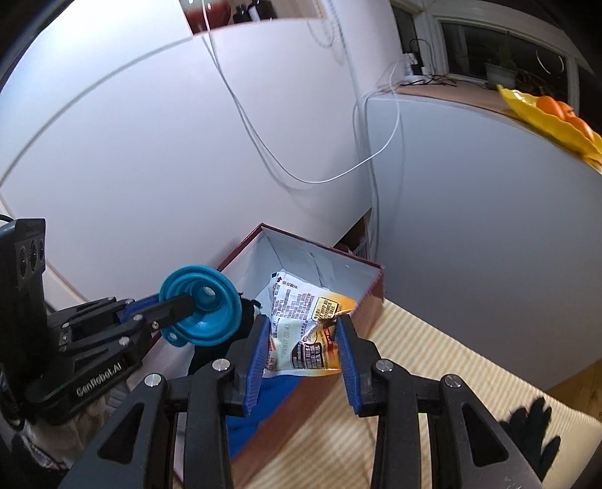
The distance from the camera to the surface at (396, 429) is 0.04 m.
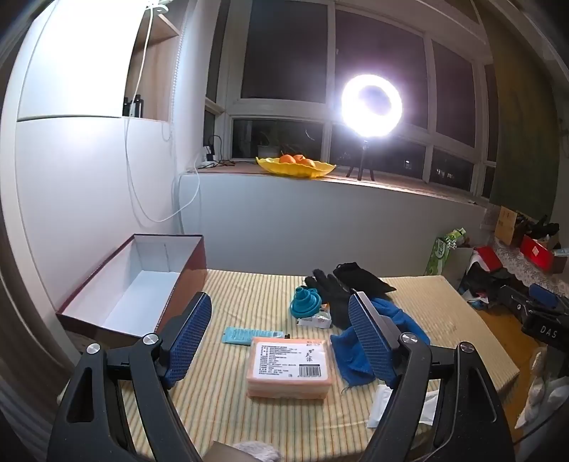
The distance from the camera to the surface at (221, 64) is 1.11 m.
